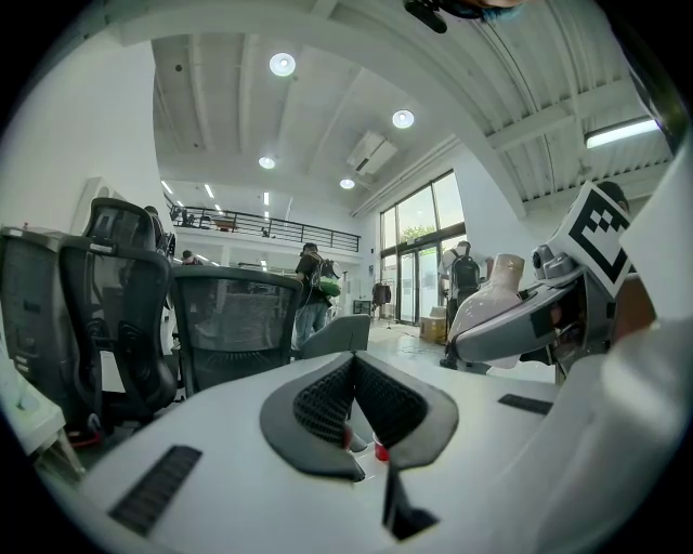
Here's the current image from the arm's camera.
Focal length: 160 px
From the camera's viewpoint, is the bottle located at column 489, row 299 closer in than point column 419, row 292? Yes
